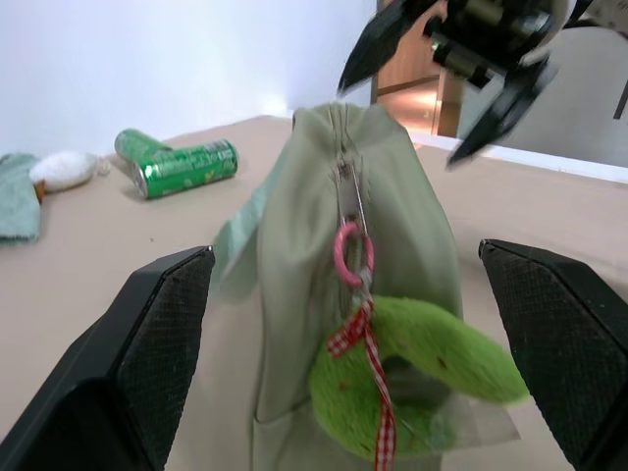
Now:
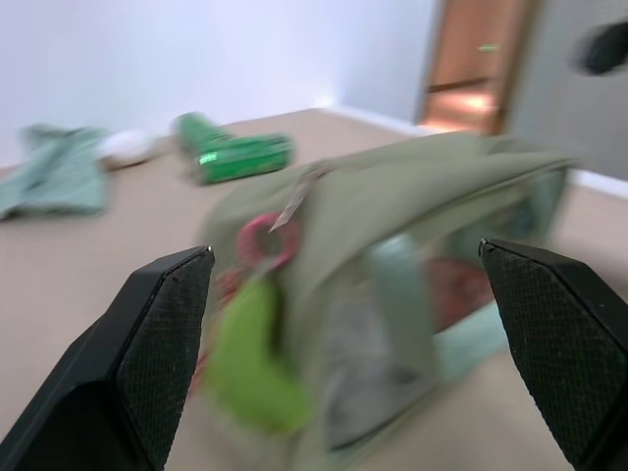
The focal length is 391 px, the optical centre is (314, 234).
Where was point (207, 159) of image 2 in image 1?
[151, 173]
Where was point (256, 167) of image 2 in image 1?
[204, 177]
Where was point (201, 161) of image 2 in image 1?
[145, 175]
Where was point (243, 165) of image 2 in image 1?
[190, 176]
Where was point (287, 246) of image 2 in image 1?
moved
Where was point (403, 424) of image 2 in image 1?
hidden
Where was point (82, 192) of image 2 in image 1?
[15, 220]
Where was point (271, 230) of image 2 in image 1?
moved
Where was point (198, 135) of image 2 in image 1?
[140, 150]
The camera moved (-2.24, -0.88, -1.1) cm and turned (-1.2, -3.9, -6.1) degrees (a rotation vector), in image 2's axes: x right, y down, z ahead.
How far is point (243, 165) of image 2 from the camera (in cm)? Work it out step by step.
Match in image 1: (190, 176)
Lens distortion: small
Corrected for the turn = (190, 176) rotated by (1.2, 3.9, 6.1) degrees = (225, 157)
Parallax in x = 225 - 243 = -18 px
Pixels from centre = 225 - 314 = -89 px
Depth = (focal length × move right - pixels from centre × move ahead) / parallax = (391 × (-2.24) - (-89) × (-1.1)) / (-18) = (-875.84 - 97.9) / (-18) = -973.74 / (-18) = 54.1 cm
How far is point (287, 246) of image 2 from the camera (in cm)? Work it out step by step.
Match in image 1: it moved, so can't triangulate
Estimated depth ≈ 15.4 cm
